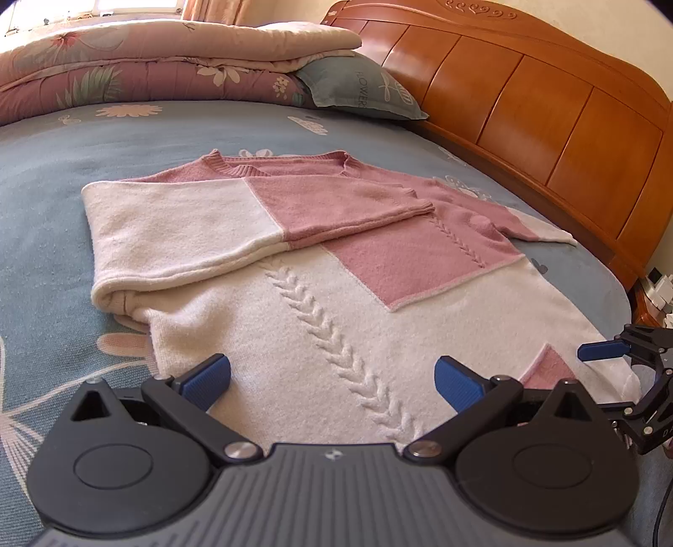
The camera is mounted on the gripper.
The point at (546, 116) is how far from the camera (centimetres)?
66.5 cm
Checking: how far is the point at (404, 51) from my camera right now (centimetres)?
97.4 cm
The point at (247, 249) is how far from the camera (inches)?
8.4 in
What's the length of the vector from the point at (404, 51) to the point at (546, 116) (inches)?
24.9 in
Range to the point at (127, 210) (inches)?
8.1 in
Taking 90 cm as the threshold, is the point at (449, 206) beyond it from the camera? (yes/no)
no
